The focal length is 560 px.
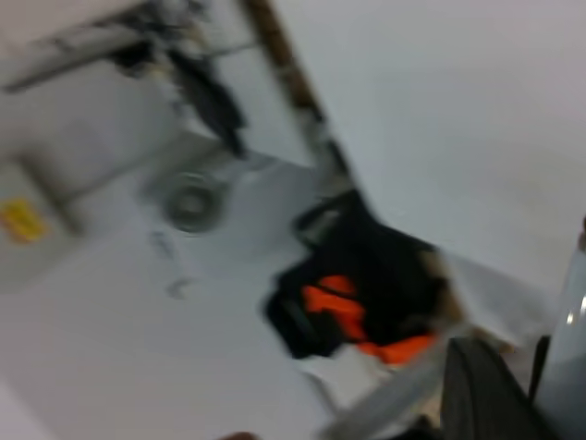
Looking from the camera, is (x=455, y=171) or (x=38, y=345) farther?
(x=38, y=345)

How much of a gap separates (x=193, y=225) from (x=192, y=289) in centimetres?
102.2

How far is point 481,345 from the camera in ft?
0.390

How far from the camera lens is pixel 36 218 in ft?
10.993

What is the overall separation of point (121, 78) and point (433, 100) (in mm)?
3188

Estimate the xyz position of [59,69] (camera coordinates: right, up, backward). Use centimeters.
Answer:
(-64.2, 41.4, -155.8)

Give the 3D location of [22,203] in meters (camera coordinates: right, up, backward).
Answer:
(-1.585, 0.095, -3.313)

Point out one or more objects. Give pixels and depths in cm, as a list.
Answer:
- blue spoon (571, 354): 11.3 cm

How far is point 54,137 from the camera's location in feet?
10.931

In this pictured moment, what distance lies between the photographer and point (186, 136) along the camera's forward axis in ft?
11.746

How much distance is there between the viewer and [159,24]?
185.1cm

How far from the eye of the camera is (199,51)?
161.1 cm

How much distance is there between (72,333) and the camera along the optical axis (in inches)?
138.84

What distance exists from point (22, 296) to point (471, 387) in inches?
146.08

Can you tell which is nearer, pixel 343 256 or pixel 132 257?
pixel 343 256

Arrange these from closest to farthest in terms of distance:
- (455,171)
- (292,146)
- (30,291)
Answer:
1. (455,171)
2. (292,146)
3. (30,291)

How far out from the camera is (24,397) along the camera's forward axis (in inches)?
136.85

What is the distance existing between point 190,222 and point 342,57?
2239mm
